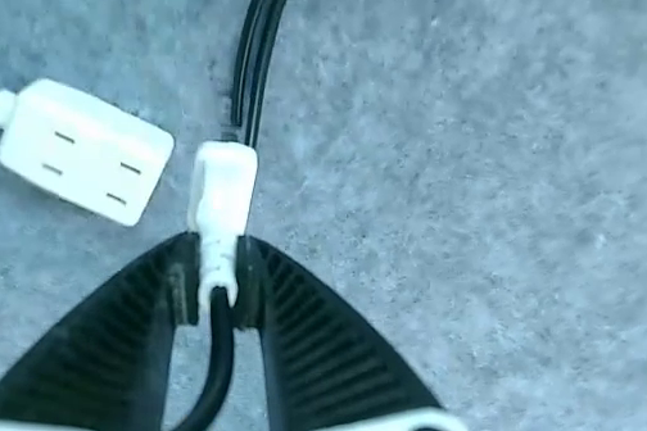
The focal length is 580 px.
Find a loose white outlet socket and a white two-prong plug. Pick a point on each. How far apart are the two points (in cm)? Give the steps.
Loose white outlet socket: pixel (80, 152), depth ≈ 18.3 cm
White two-prong plug: pixel (221, 193), depth ≈ 13.8 cm
Gap in the image plane ≈ 4.8 cm
Depth gap = 18.3 - 13.8 = 4.5 cm
Distance = √(gap in the image plane² + depth gap²) = √(4.8² + 4.5²) = 6.6 cm
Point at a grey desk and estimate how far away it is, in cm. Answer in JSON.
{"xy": [501, 162], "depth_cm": 20.1}
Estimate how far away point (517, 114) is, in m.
0.195
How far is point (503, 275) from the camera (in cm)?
21.6
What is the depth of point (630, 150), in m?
0.199
